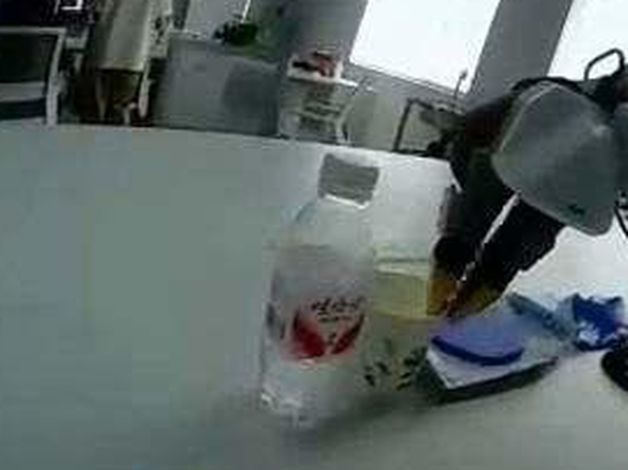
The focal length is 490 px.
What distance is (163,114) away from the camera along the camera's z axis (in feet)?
5.056

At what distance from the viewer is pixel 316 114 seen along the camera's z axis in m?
3.483

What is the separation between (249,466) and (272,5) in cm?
690.0

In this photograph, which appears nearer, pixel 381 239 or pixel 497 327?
pixel 497 327

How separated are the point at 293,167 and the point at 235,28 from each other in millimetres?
3052

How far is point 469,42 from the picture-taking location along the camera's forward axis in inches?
134.09

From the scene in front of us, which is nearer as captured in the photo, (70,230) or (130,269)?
(130,269)

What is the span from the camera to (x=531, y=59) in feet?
9.357

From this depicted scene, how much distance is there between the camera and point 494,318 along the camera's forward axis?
486 mm

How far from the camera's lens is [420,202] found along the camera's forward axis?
2.931 ft

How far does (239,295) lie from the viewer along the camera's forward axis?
45.6cm

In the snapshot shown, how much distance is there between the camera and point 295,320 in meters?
0.274

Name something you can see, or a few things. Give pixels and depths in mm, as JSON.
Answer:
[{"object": "bottle", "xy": [318, 320], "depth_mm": 272}, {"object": "cup", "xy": [404, 329], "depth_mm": 318}]

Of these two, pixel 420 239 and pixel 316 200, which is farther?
pixel 420 239

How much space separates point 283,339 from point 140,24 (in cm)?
262.2

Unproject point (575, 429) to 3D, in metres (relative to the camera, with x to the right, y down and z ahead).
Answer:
(0.214, 0.165, 0.343)

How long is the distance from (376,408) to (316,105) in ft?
11.455

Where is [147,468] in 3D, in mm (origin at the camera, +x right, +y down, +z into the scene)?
(-104, 129, 250)
